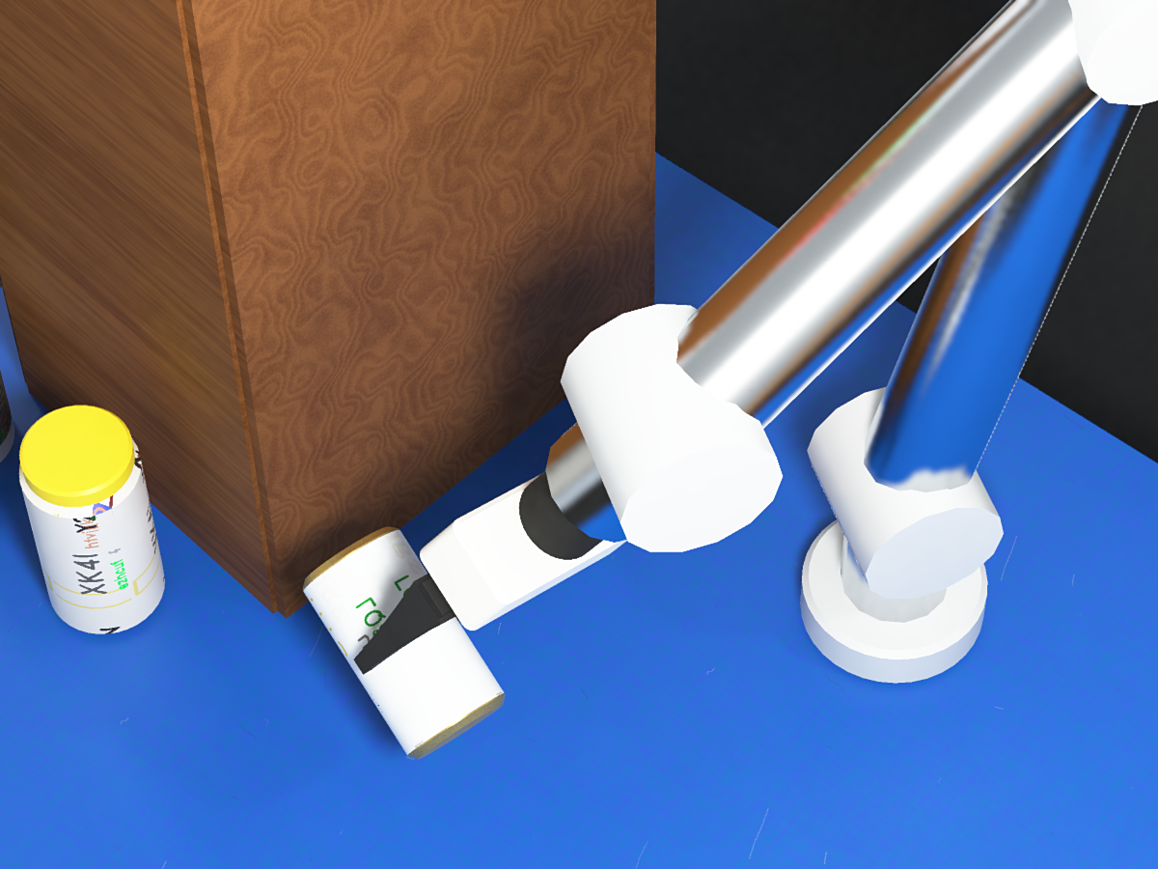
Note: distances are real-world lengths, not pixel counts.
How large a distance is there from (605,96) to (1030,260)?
0.323 meters

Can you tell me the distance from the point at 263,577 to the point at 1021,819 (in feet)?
1.585

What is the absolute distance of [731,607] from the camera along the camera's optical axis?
2127 millimetres

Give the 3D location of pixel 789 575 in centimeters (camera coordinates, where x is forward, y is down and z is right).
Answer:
(214.0, 8.9, 13.2)

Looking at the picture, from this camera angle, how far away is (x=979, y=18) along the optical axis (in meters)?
2.362

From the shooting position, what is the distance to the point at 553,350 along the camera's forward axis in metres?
2.171

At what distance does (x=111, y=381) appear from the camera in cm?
209.5

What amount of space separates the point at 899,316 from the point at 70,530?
581 mm

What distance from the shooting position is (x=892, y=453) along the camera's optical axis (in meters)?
1.961

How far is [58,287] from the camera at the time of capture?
6.772 feet

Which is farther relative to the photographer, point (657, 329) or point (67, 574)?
point (67, 574)

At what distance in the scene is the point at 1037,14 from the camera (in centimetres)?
168.9

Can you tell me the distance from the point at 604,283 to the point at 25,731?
0.457m

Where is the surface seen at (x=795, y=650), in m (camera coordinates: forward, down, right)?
(2.108, 0.133, 0.134)

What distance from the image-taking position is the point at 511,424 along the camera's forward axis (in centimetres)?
219.0

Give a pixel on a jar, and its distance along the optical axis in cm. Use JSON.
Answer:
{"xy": [92, 518], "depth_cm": 201.5}
